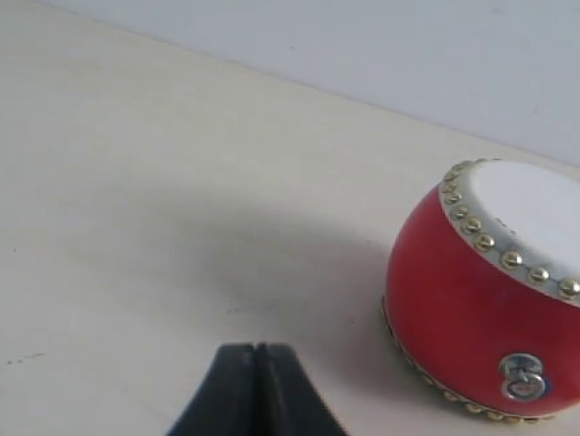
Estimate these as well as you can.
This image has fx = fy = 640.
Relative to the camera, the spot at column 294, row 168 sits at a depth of 512 mm.
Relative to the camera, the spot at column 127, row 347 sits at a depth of 326 mm.
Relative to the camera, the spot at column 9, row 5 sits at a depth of 598 mm.
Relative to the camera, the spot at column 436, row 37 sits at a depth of 608 mm.
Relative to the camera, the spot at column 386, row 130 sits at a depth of 618 mm.
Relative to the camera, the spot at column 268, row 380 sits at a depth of 99 mm.
